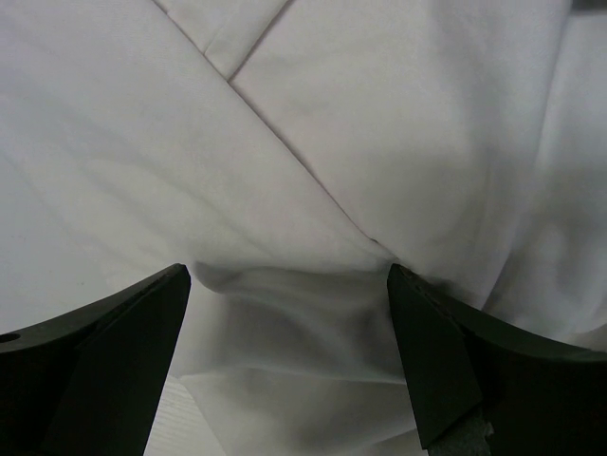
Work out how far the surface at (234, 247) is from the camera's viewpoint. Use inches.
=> 6.2 inches
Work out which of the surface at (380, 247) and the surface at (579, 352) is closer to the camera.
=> the surface at (579, 352)
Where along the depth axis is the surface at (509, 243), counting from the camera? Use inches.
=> 5.0 inches
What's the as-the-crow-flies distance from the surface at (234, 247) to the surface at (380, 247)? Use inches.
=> 2.4 inches
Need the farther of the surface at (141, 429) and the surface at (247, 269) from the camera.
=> the surface at (247, 269)
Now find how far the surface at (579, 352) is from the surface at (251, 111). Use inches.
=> 5.0 inches
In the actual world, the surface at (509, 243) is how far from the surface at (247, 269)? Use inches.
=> 4.0 inches
